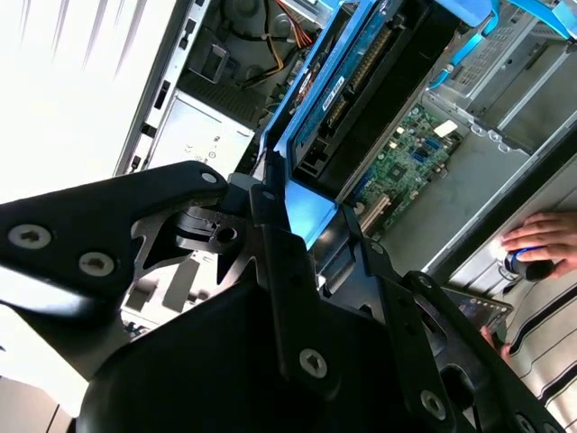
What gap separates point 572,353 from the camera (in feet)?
2.218

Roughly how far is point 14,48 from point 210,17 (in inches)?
10.10

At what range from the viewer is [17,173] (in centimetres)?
53.2

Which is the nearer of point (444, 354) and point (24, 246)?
point (24, 246)

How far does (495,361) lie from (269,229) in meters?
0.071

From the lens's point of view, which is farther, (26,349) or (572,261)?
(572,261)

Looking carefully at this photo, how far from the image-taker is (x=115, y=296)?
2.51 inches

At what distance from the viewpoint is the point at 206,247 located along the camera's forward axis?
107mm

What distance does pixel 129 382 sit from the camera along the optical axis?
0.180ft

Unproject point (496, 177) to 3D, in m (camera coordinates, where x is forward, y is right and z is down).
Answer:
(0.385, 0.227, -0.041)

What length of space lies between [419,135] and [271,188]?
1.339ft

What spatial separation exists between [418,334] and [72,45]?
525 mm

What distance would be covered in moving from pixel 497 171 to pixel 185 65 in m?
0.337

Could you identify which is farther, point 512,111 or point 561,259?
point 561,259

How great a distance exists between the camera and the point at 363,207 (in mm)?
525

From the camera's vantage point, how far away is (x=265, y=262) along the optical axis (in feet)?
0.273

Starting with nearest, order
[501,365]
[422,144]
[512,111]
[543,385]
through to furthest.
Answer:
[501,365] < [512,111] < [422,144] < [543,385]

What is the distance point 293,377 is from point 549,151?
0.365 meters

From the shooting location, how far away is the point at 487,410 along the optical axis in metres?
0.085

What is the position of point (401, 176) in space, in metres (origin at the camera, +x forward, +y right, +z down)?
(0.502, 0.161, -0.054)

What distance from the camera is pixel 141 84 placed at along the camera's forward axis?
298 millimetres

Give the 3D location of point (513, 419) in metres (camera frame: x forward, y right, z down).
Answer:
(0.079, 0.051, 0.046)

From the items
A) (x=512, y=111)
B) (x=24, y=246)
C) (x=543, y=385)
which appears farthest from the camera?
(x=543, y=385)
